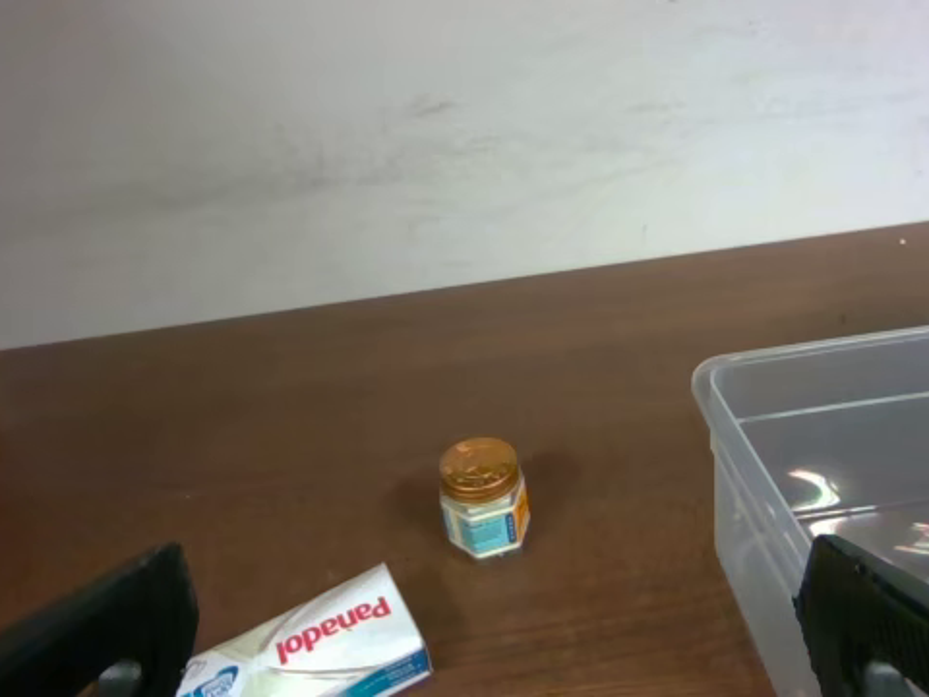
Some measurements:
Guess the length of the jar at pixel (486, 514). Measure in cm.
~6.0 centimetres
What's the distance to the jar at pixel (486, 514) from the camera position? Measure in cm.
~30.8 centimetres
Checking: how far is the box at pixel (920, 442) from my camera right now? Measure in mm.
~297 millimetres
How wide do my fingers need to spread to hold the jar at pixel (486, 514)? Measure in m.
~0.041 metres
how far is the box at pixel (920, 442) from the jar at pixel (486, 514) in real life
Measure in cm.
~21.0 centimetres
